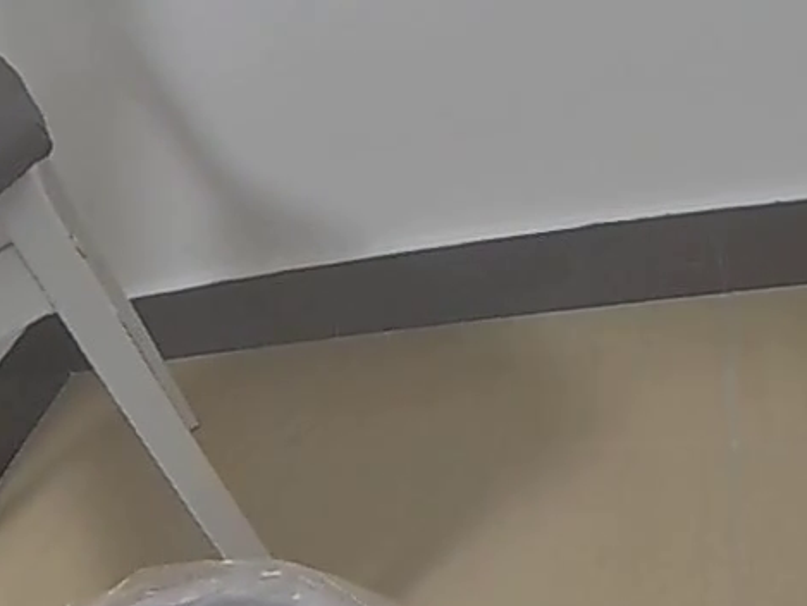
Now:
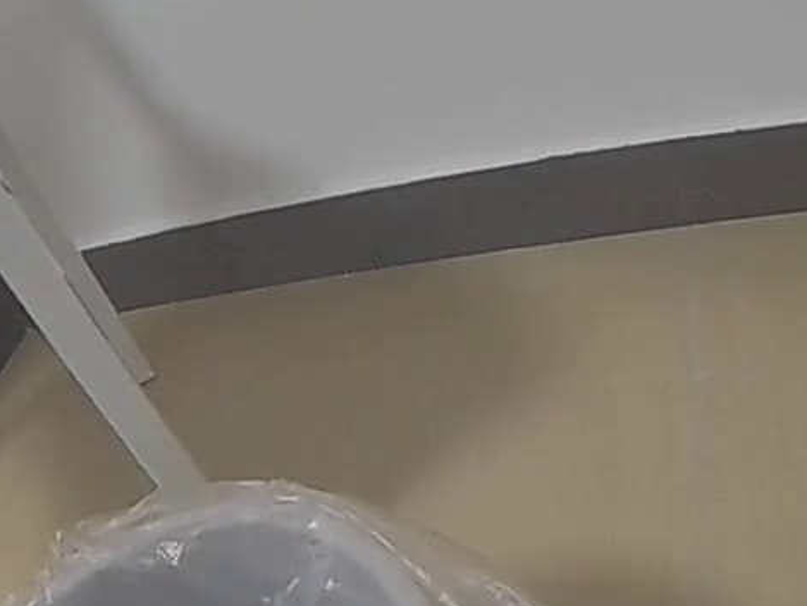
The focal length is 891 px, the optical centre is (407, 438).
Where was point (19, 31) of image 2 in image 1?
[77, 83]
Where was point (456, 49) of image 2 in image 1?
[504, 117]
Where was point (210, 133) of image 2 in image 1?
[262, 190]
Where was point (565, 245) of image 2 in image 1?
[604, 309]
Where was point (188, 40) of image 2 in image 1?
[242, 100]
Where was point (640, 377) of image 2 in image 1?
[678, 443]
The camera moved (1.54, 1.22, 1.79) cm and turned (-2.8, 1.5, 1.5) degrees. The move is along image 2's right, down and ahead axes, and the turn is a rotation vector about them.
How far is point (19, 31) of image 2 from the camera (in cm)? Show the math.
In image 1: (77, 83)
Lens distortion: too large to triangulate
Depth ≈ 77.1 cm
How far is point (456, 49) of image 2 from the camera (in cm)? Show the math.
In image 1: (504, 117)
Lens distortion: too large to triangulate
Depth ≈ 72.2 cm
